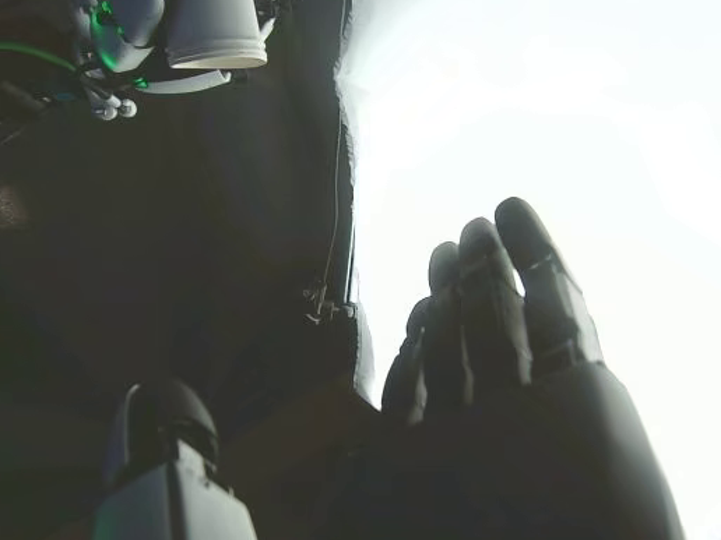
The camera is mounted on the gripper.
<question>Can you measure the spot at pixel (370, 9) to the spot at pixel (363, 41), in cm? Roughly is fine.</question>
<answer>The distance from the spot at pixel (370, 9) to the spot at pixel (363, 41) is 3 cm.</answer>
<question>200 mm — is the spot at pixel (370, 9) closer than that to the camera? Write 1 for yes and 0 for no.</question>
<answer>0</answer>
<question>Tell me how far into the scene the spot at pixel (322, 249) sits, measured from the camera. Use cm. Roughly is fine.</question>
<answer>The camera sees the spot at pixel (322, 249) at a depth of 58 cm.</answer>
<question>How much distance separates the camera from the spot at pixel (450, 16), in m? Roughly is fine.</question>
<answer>The spot at pixel (450, 16) appears at a camera distance of 0.35 m.</answer>
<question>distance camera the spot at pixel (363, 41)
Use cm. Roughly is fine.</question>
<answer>From the viewpoint of this photo, the spot at pixel (363, 41) is 42 cm away.</answer>
